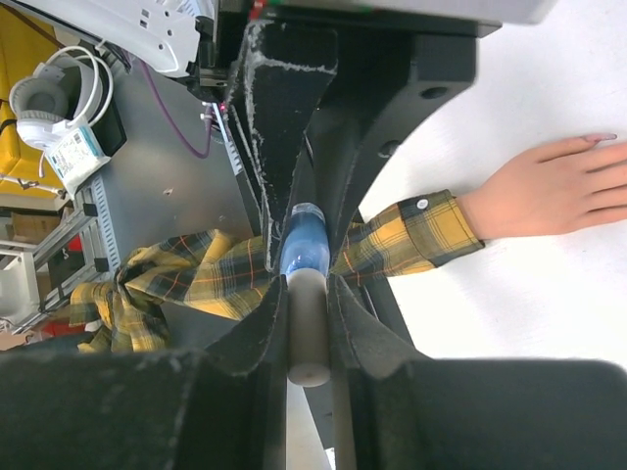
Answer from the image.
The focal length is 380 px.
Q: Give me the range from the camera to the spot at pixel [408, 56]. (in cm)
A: ~10.6 centimetres
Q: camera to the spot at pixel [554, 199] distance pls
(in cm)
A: ~34.5 centimetres
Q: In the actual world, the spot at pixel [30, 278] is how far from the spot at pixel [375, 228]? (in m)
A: ~0.862 metres
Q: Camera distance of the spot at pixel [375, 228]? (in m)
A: ~0.421 metres
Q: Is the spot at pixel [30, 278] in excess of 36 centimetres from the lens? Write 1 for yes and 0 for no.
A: 1
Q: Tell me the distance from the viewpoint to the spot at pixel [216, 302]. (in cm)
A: ~48.0 centimetres
